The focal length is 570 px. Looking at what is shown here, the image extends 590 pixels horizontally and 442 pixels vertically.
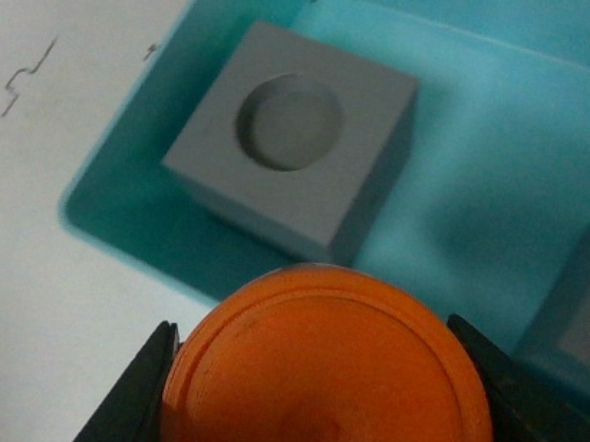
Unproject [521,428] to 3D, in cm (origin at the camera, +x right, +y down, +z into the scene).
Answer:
(2.9, 2.6, 7.6)

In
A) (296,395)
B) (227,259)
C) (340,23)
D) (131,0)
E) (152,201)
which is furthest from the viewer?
(131,0)

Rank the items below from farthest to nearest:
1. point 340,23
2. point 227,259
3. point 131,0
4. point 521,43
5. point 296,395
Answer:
point 131,0
point 340,23
point 521,43
point 227,259
point 296,395

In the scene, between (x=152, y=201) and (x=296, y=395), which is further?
(x=152, y=201)

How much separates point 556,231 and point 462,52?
4.81 inches

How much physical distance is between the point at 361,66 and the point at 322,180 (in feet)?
0.196

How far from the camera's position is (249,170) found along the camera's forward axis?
0.260 m

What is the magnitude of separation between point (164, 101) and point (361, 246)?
0.432 feet

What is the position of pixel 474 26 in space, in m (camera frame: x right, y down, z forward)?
(0.109, -0.119, 0.356)

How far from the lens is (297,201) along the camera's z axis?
9.92 inches

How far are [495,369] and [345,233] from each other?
0.181 metres

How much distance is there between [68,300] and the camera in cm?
33.5

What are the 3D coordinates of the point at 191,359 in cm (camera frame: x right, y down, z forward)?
(-1.5, 2.0, 8.2)

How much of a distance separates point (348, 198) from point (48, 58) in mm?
276

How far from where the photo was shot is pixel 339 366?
81mm

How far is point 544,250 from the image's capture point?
0.314 meters

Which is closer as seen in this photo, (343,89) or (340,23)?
(343,89)

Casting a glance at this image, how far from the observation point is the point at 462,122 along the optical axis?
1.128 ft

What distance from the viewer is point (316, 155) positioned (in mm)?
265

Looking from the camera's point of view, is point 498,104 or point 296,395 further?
point 498,104

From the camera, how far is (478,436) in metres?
0.079

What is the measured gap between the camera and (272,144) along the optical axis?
274mm
